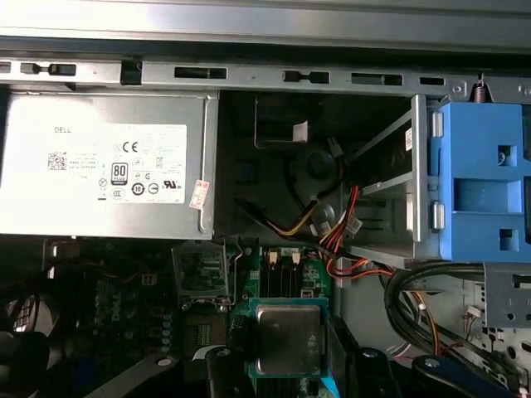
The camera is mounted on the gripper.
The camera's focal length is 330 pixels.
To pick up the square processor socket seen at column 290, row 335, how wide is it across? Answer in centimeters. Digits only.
2.9

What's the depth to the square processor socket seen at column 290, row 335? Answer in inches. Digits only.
6.0

